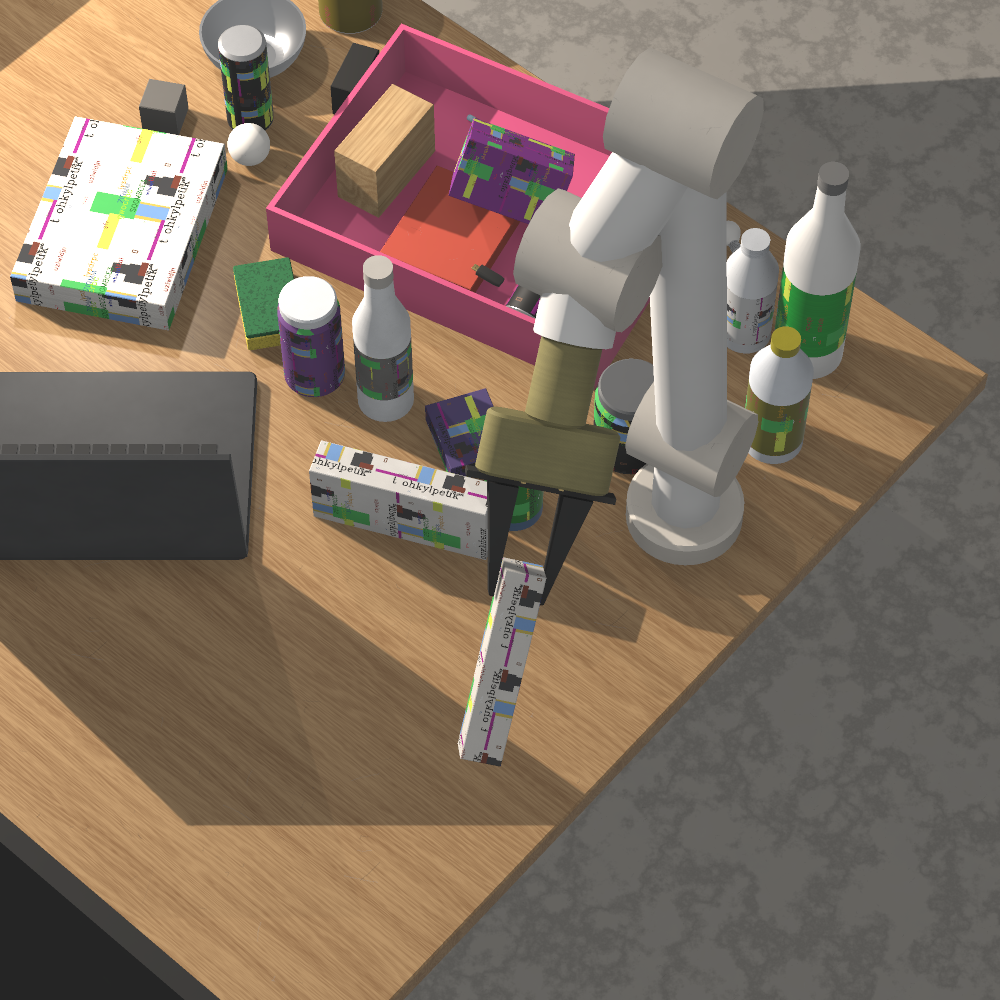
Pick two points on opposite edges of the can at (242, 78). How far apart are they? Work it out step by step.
Physical size ≈ 5.2 cm
Edge pixels: (222, 80), (269, 76)
Size in the image = sqrt((269 - 222)^2 + (80 - 76)^2) = 47 px
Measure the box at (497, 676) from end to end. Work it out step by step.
Physical size ≈ 18.4 cm
Edge pixels: (477, 761), (525, 562)
Size in the image = sqrt((525 - 477)^2 + (761 - 562)^2) = 205 px
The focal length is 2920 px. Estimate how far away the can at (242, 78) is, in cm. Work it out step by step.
Distance from the camera = focal length * physical size / size in the image = 2920 * 5.2 / 47 = 323.1 cm
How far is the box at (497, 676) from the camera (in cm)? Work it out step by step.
Distance from the camera = focal length * physical size / size in the image = 2920 * 18.4 / 205 = 262.1 cm
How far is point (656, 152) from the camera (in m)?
2.368
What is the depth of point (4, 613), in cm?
296.8
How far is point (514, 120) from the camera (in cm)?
331.2
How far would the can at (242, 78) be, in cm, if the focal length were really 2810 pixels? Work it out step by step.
Distance from the camera = focal length * physical size / size in the image = 2810 * 5.2 / 47 = 310.9 cm
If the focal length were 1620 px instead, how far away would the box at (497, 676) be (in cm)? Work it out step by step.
Distance from the camera = focal length * physical size / size in the image = 1620 * 18.4 / 205 = 145.4 cm
